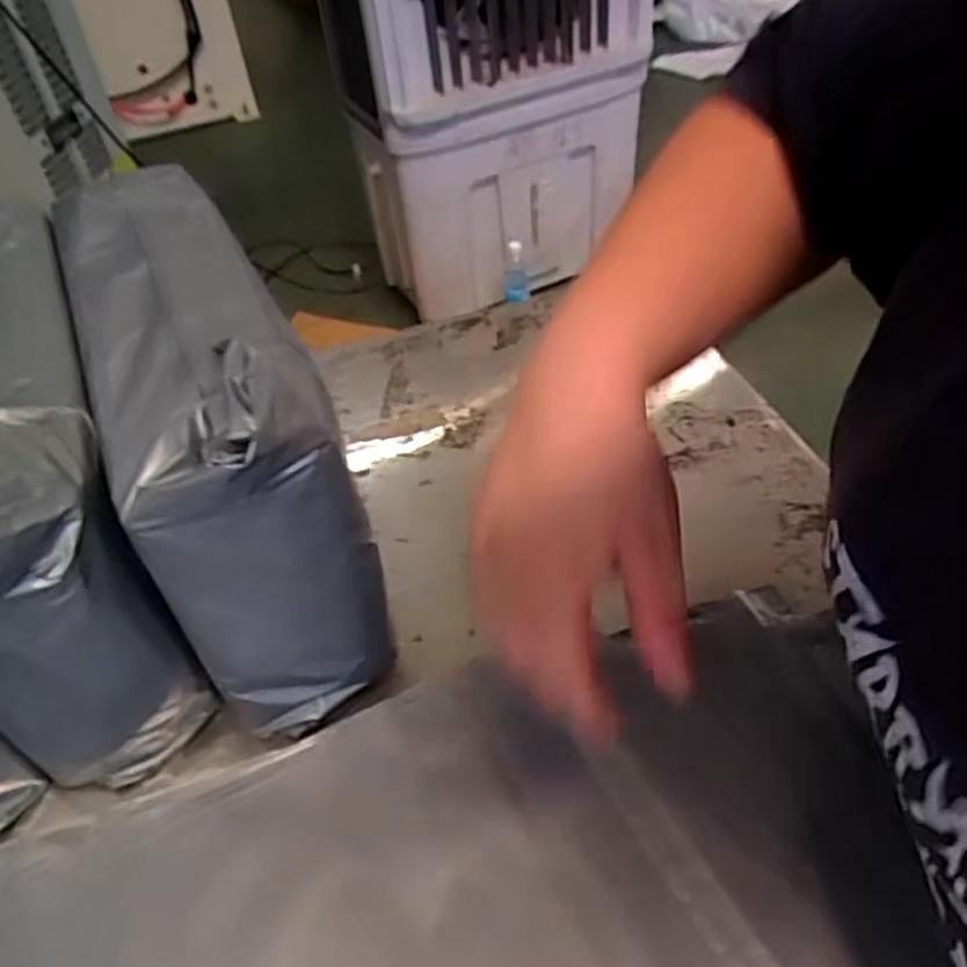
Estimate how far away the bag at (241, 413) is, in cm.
44.4
